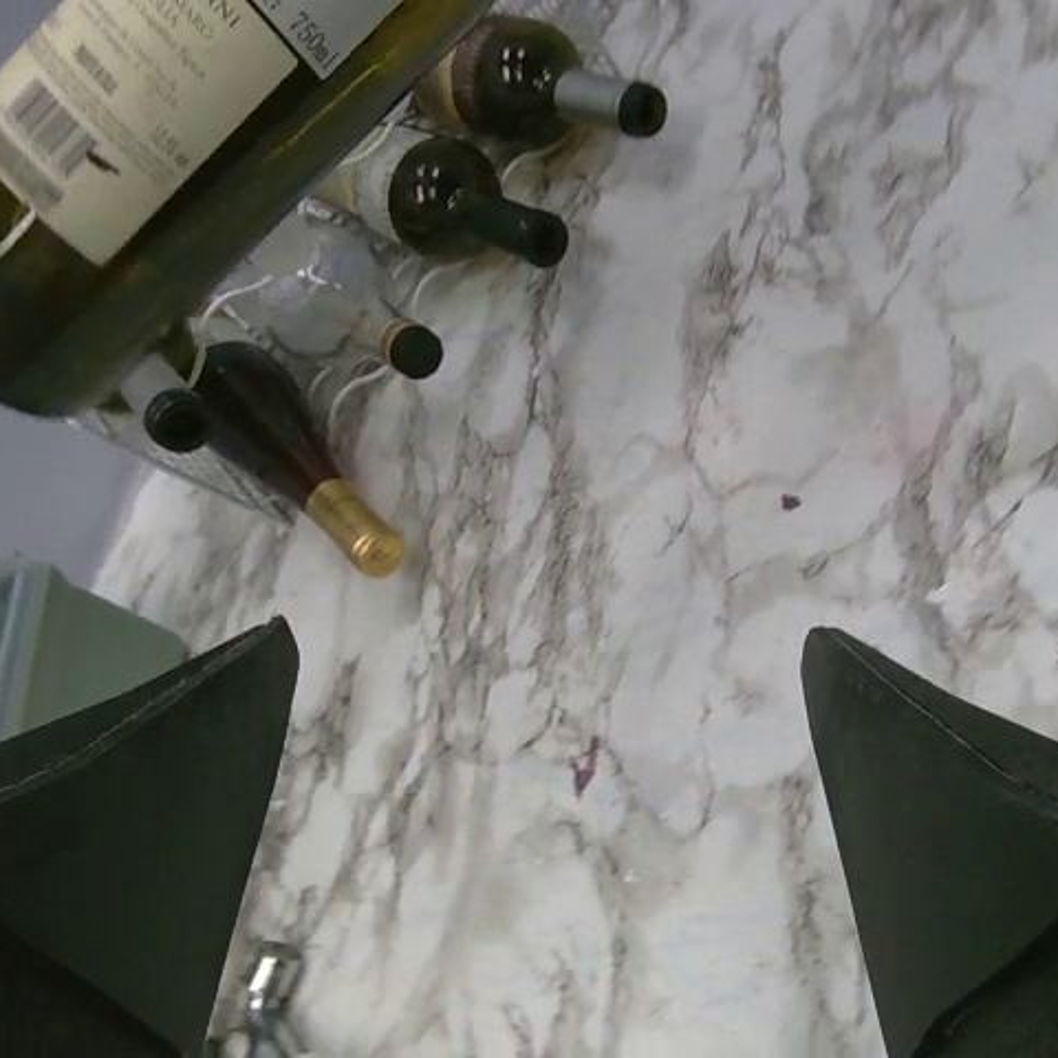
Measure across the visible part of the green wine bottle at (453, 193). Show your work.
True size ≈ 7.1 cm
Edges: (423, 255), (476, 148)
Size in the image = √((476 - 423)² + (255 - 148)²) = 119 px
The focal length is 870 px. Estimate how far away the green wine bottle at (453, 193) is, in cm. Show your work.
Distance = focal length · true size / size in the image = 870 · 7.1 / 119 = 51.9 cm
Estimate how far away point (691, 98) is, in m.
0.521
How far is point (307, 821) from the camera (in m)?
0.460
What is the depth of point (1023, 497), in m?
0.326
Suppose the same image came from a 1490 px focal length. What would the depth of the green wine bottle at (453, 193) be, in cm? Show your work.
Distance = focal length · true size / size in the image = 1490 · 7.1 / 119 = 88.9 cm
